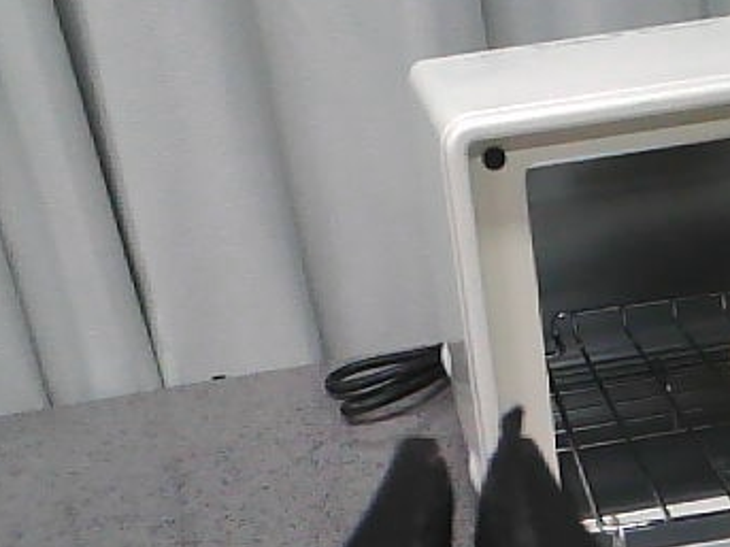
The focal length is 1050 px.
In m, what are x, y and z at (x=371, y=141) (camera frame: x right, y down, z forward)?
(0.004, -0.086, 0.683)

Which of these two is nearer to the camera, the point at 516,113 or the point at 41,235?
the point at 516,113

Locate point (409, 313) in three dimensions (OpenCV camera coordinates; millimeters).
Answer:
(31, 28, 717)

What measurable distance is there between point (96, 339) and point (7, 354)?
56 mm

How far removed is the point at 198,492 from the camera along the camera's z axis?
56.0 cm

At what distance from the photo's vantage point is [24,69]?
636 millimetres

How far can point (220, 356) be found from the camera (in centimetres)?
70.1

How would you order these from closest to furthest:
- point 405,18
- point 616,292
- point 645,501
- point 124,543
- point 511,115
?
point 511,115 < point 645,501 < point 616,292 < point 124,543 < point 405,18

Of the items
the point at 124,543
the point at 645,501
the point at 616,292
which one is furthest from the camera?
the point at 124,543

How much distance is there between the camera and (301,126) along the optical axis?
0.68 m

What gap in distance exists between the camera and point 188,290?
68.5cm

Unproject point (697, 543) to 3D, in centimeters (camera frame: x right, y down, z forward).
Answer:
(11.8, 9.6, 37.0)

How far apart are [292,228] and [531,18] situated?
8.19 inches

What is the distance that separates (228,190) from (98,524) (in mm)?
218

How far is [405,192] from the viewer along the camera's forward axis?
2.272ft

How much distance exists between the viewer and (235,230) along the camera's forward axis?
67.6cm

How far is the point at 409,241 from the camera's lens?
0.70 metres

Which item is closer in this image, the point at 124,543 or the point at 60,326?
the point at 124,543

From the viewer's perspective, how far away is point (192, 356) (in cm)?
69.9

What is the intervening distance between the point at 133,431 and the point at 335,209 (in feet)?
0.61

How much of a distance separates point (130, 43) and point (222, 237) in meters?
0.13

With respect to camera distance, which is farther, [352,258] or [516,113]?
[352,258]

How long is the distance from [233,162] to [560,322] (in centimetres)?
26.8
